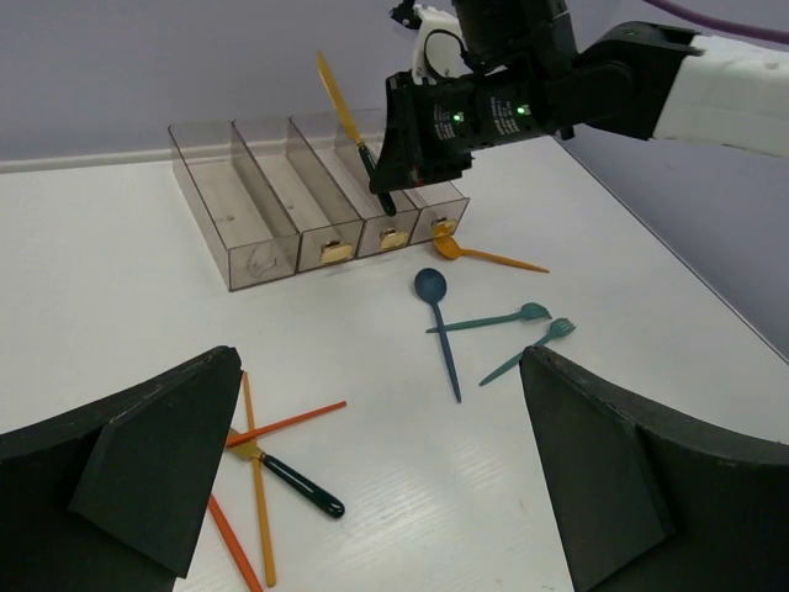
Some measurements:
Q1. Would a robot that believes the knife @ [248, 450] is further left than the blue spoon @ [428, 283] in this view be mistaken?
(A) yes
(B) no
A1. B

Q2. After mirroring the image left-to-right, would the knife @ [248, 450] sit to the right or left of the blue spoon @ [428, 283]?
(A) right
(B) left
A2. A

